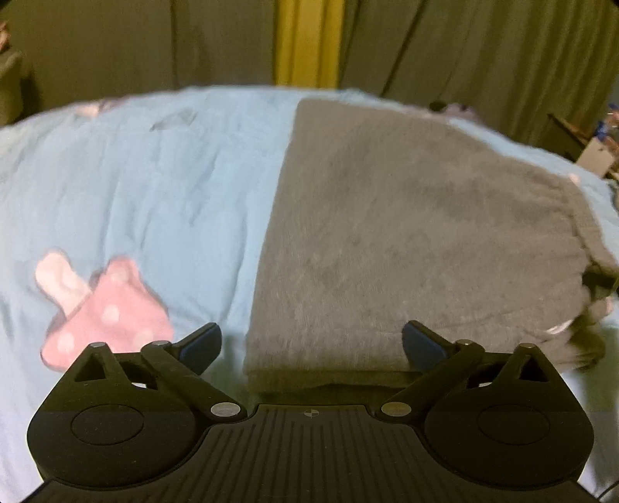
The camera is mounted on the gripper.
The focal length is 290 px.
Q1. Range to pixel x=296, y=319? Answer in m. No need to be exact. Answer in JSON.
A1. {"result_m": 0.15}

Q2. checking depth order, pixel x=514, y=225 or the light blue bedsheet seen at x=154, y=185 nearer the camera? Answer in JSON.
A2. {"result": "pixel x=514, y=225"}

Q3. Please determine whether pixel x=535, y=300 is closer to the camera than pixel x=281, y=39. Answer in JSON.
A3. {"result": true}

